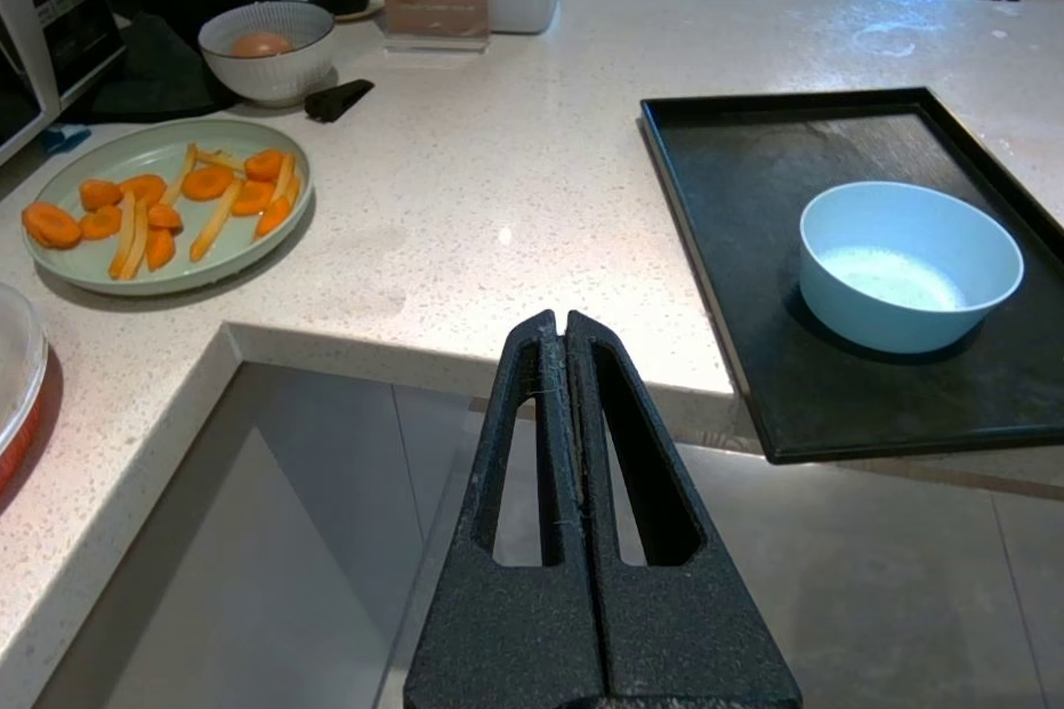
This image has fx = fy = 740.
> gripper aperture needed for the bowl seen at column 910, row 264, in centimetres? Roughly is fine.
Close to 12 centimetres.
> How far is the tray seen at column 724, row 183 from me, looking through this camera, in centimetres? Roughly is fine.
Looks like 55 centimetres.
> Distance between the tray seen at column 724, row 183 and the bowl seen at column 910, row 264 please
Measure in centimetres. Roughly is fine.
14 centimetres or so.
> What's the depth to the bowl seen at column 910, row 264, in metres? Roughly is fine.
Around 0.47 metres.
